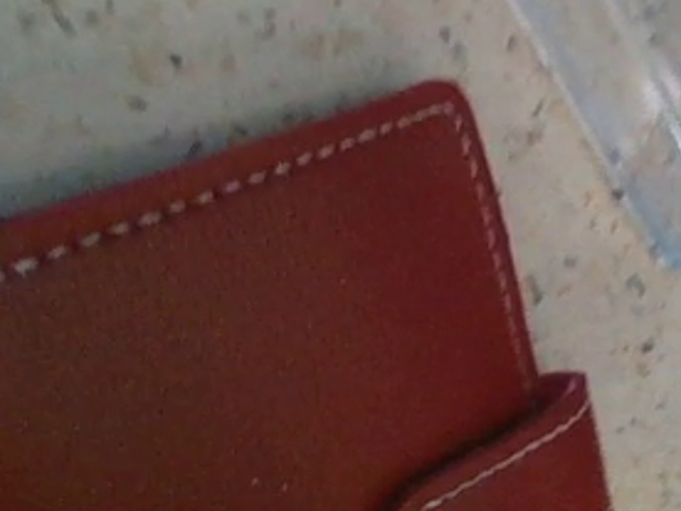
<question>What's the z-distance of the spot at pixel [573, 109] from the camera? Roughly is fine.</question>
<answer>5in</answer>
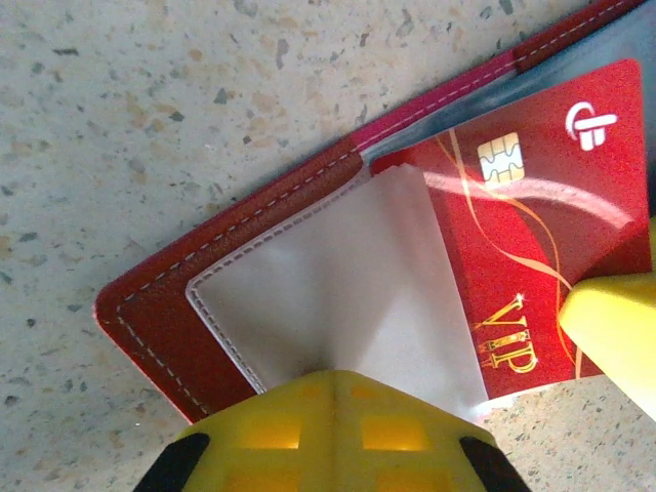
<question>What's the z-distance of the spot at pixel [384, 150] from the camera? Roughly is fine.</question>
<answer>3in</answer>
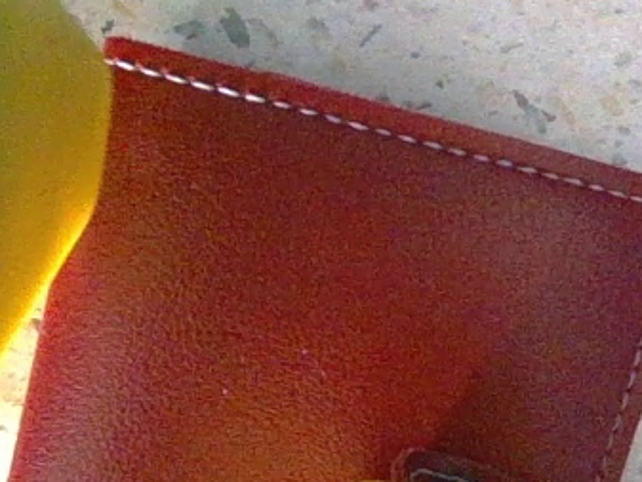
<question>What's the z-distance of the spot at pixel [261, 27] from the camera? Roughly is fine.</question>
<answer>4in</answer>
